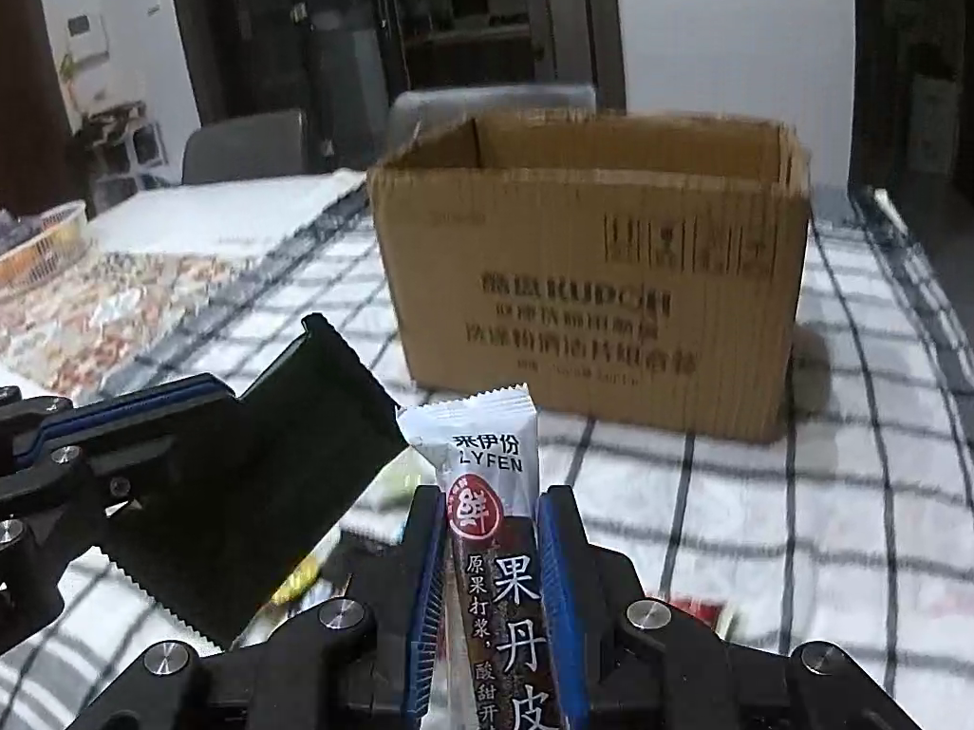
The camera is 23.7 centimeters above the table.
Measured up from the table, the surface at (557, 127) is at 14.1 centimeters.
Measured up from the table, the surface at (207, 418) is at 16.4 centimeters.
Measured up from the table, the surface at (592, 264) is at 10.7 centimeters.
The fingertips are 13.6 centimeters off the table.
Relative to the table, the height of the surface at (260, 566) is 12.3 centimeters.
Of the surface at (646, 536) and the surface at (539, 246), the surface at (539, 246) is higher.
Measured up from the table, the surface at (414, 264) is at 9.9 centimeters.
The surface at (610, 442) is 0.0 centimeters above the table.
